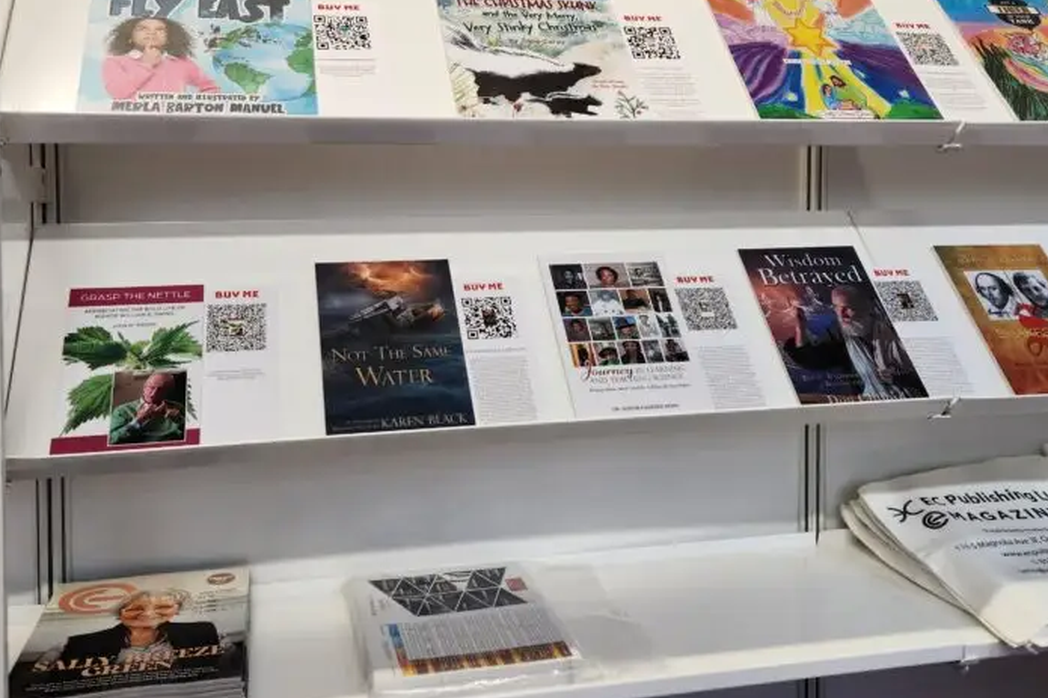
1. The colorful illustrated book cover at pixel x=815, y=48 is how far from the camera?
1.28 metres
2. Can you tell how far the black book on lower shelf at pixel x=133, y=656 is from the camera?
1.13 metres
3. How far into the scene is the point at x=127, y=398, counting from the camera?
1.12 metres
4. Find the distance between the point at x=502, y=85 and the camera.
1.18 metres
5. Estimate the distance between the camera and the point at x=833, y=382.
1.24 metres
6. Tell me the distance from the viewpoint to the point at x=165, y=238.
1.25 metres
